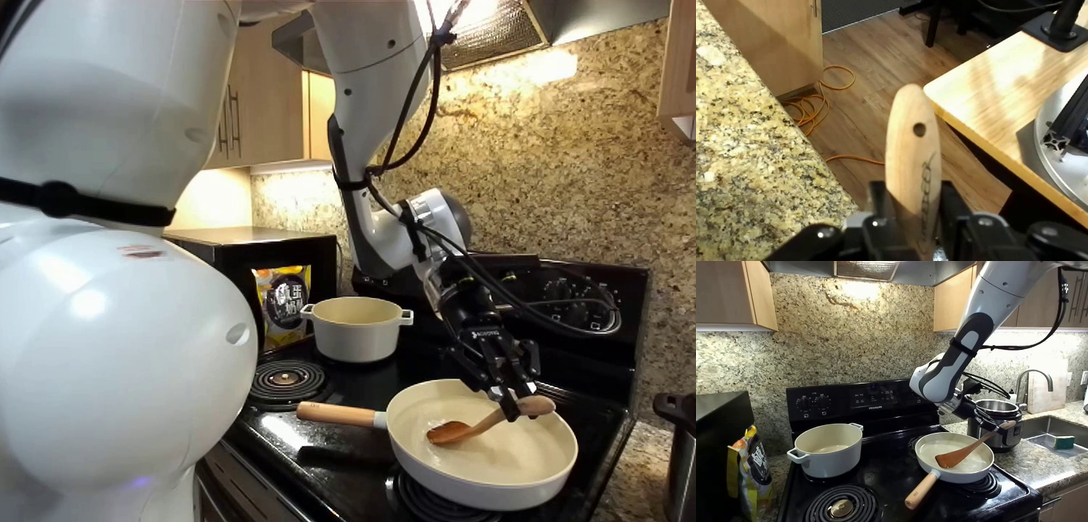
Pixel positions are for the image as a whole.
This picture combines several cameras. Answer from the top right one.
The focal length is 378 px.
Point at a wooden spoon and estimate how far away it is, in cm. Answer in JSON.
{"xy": [907, 151], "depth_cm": 14.7}
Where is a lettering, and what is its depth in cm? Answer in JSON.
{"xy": [927, 189], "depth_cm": 15.0}
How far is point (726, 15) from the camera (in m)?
1.29
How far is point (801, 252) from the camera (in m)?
0.11
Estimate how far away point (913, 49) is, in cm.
208.3
